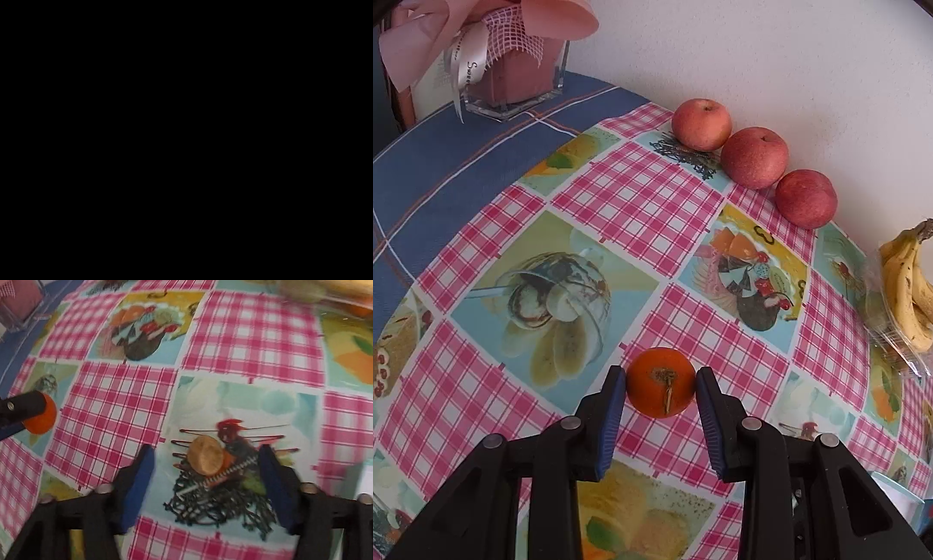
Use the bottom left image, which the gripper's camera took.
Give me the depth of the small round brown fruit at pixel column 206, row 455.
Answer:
The depth is 12.7 cm.
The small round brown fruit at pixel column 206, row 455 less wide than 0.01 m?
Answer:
No
